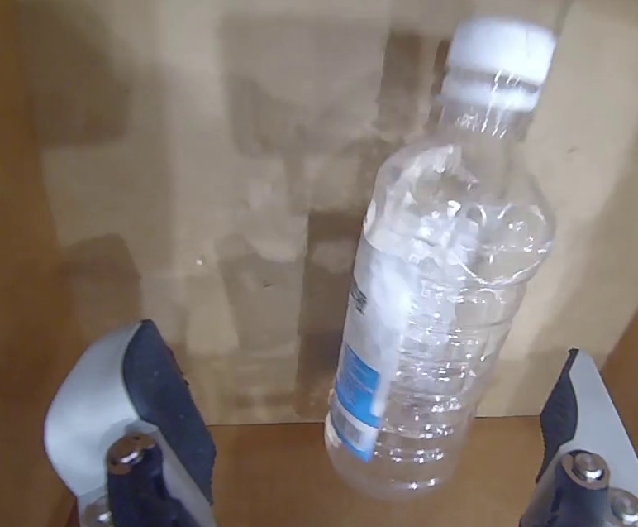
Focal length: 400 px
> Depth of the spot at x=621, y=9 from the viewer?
roughly 14.5 centimetres
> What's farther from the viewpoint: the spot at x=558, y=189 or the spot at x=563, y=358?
the spot at x=563, y=358
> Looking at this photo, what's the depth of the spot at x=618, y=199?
roughly 18.0 centimetres
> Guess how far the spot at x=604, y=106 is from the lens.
roughly 16.2 centimetres
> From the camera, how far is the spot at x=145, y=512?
roughly 6.8 centimetres
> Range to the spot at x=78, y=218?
roughly 16.0 centimetres
